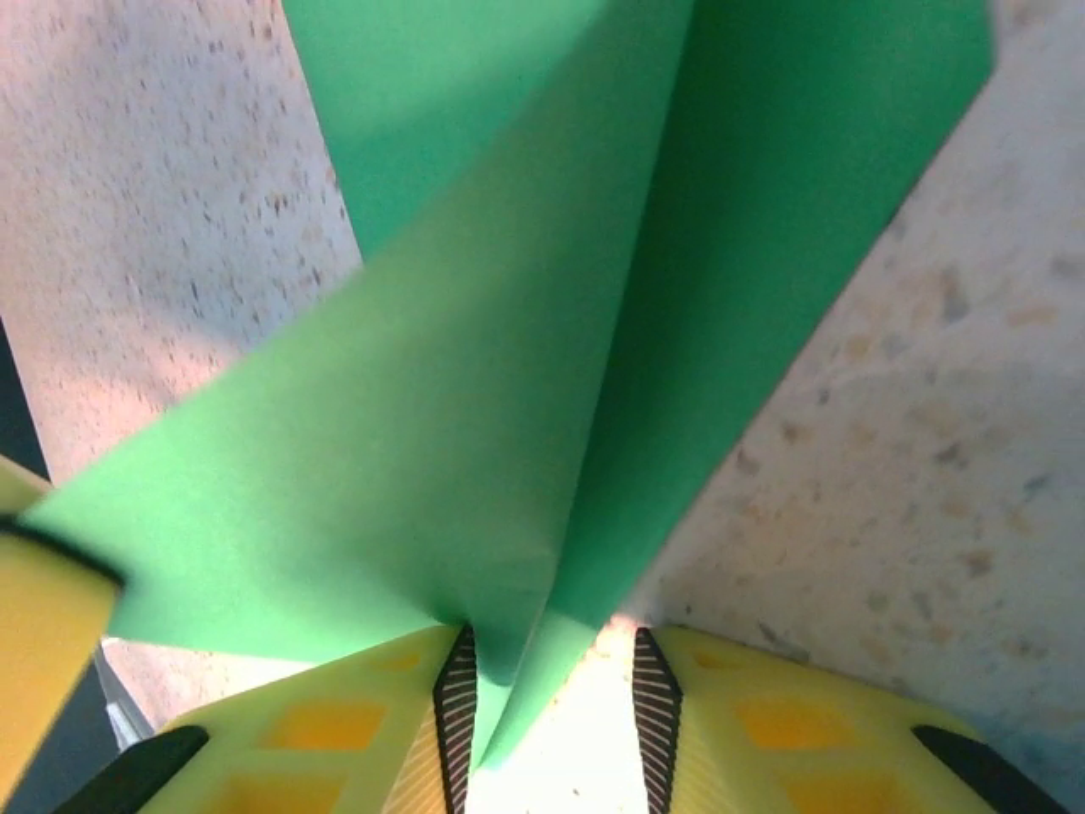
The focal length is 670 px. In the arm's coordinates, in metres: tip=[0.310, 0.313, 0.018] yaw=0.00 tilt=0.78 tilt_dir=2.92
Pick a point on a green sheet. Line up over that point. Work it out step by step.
Green sheet: pixel (517, 457)
Where the gripper would land: (596, 631)
Offset right in the picture ≈ -0.006 m
Offset up in the picture ≈ 0.029 m
Picture right, in the arm's axes = (cos(yaw), sin(yaw)) = (cos(0.00), sin(0.00)) = (1.000, 0.000)
Picture up, in the arm's axes = (-sin(yaw), cos(yaw)) = (0.000, 1.000)
Move = offset right × picture right + offset up × picture up = -0.006 × (1.000, 0.000) + 0.029 × (0.000, 1.000) = (-0.006, 0.029) m
New position = tip + move = (0.310, 0.313) + (-0.006, 0.029) = (0.304, 0.342) m
Length of the move = √((-0.006)² + 0.029²) = 0.030 m
Lined up before the move (within 0.02 m)? 0.030 ≥ 0.02, so no
